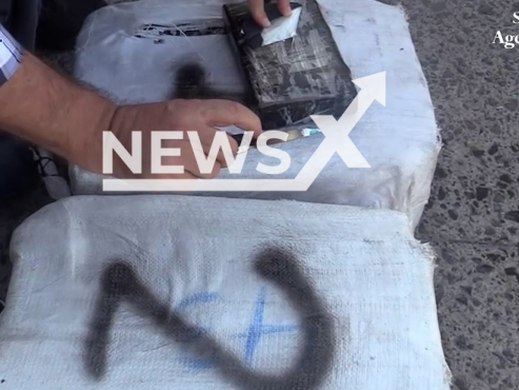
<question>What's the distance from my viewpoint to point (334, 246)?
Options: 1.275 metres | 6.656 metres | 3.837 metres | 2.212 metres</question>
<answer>1.275 metres</answer>
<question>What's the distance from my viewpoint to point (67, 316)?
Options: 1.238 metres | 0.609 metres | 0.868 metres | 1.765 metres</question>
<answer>1.238 metres</answer>
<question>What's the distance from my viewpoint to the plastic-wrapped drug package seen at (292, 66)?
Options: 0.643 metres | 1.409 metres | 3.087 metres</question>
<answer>1.409 metres</answer>
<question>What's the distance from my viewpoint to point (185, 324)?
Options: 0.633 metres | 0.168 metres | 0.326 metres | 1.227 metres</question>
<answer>1.227 metres</answer>
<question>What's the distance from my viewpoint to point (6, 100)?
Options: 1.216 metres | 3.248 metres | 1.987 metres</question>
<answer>1.216 metres</answer>
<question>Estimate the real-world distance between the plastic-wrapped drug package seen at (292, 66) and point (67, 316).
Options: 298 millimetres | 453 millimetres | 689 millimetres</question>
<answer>453 millimetres</answer>
